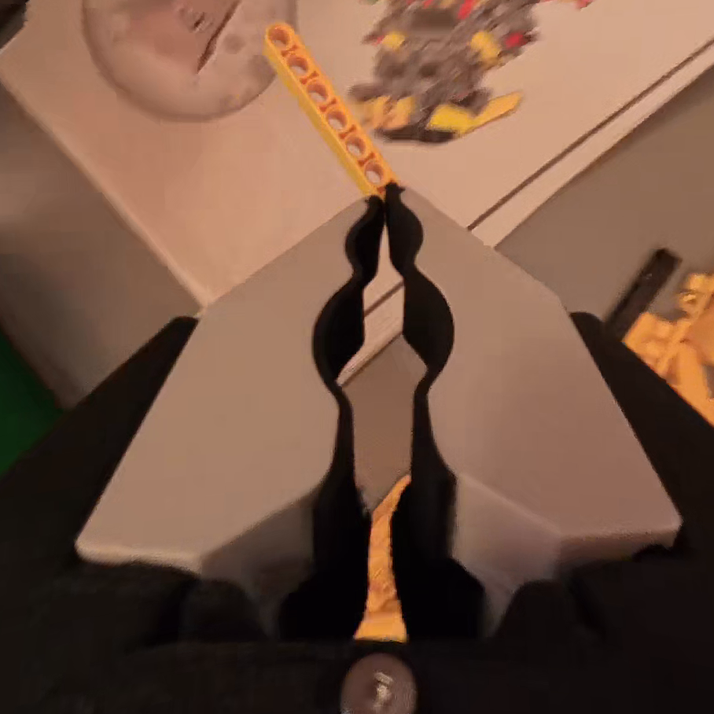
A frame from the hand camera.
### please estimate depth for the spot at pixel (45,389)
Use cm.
Somewhere near 28.5 centimeters.

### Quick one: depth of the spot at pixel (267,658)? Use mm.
The spot at pixel (267,658) sits about 57 millimeters away.

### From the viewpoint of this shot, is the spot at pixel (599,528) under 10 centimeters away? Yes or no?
Yes.

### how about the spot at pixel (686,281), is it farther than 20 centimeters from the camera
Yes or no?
Yes.

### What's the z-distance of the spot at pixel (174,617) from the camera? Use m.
About 0.065 meters from the camera.

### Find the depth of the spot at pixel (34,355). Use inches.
That's 11.2 inches.

